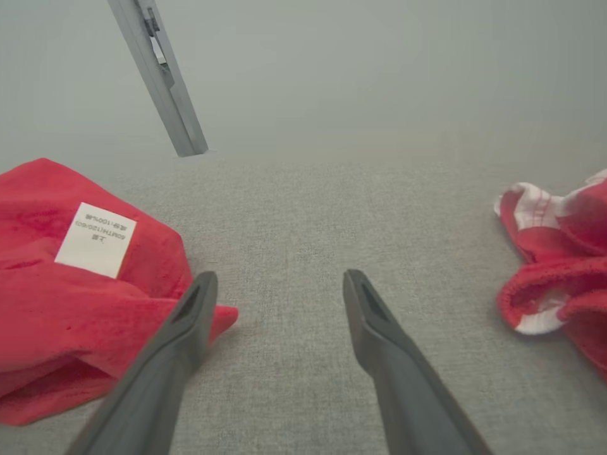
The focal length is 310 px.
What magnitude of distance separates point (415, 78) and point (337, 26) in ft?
0.542

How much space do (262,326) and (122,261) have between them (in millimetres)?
81

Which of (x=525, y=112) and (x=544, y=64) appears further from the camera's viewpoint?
(x=525, y=112)

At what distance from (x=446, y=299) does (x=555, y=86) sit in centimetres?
63.7

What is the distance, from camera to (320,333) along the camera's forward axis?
0.537ft

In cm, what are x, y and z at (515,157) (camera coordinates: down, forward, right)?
(-5.9, 28.1, 17.8)

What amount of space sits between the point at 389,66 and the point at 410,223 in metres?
0.460

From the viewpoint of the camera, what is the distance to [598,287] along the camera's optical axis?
133 millimetres

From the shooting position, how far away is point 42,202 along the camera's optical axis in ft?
0.551

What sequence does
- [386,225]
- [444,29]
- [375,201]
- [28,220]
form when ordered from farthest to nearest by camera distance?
[444,29] > [375,201] > [386,225] > [28,220]

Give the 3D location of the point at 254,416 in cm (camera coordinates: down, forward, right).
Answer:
(8.8, 13.6, -2.3)

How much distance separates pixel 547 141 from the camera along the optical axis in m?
0.299

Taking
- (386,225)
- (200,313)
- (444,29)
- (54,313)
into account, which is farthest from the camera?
(444,29)

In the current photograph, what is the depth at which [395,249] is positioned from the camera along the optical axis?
0.676ft

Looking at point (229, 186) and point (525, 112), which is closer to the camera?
point (229, 186)

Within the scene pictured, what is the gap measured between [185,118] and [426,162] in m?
0.521

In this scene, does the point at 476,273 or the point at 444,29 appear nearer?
the point at 476,273

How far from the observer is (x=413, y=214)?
0.231 m

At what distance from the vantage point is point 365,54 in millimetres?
569

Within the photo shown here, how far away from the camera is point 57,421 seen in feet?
0.460

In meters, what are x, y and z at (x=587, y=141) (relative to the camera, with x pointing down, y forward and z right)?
(-0.077, 0.298, 0.254)

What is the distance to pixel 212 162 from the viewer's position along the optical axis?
35.7cm

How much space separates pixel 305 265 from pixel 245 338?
6.1 cm
